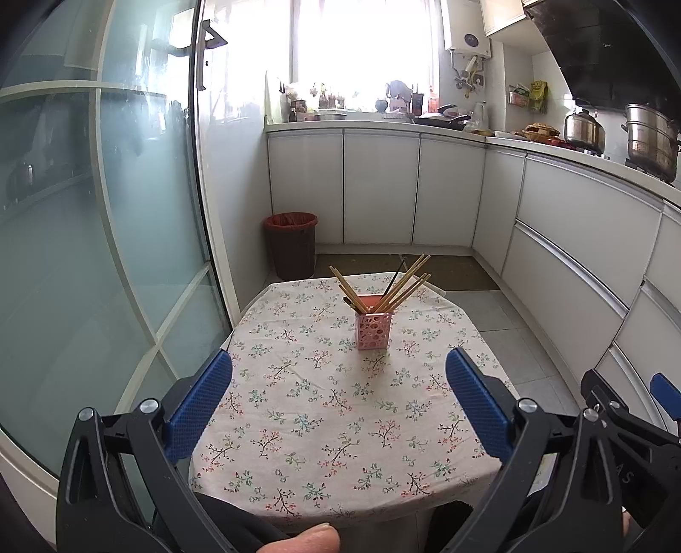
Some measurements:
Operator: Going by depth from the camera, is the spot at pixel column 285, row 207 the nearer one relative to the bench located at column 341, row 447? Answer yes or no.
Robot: no
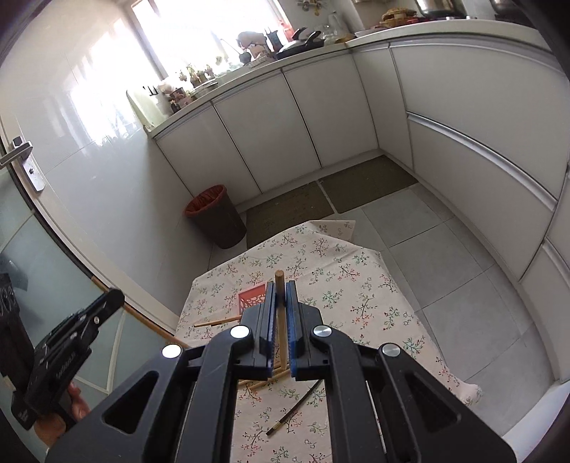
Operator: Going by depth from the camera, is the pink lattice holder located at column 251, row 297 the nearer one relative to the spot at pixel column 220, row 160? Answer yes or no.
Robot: yes
